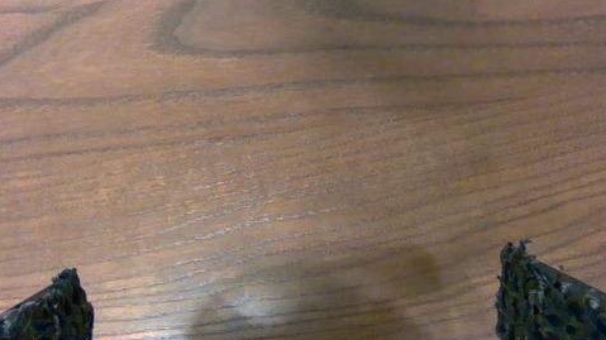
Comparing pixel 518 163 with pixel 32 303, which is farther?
pixel 518 163

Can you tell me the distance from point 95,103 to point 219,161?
0.086m

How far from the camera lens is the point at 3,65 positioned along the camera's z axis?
0.812 feet

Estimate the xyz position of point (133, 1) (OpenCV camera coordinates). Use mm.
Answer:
(-105, -105, 245)

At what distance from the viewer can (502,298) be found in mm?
97

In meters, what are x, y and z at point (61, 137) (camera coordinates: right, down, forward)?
(-0.149, -0.020, 0.243)

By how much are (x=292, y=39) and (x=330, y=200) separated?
0.096 metres

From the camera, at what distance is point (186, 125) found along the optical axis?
23.9 centimetres

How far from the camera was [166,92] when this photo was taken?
24.1 centimetres

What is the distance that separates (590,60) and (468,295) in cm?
14.5

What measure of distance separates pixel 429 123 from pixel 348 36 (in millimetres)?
68

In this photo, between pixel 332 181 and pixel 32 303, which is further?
pixel 332 181

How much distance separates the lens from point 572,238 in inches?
8.87

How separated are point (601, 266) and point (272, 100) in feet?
0.646

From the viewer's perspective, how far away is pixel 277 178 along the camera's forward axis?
0.770 feet

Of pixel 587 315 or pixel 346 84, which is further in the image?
pixel 346 84

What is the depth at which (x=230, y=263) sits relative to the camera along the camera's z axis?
0.765 ft

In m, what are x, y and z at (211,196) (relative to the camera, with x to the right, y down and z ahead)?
(-0.053, 0.015, 0.236)

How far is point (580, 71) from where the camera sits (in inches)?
9.08

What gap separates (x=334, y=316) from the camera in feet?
0.749

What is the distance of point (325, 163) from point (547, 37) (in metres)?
0.142
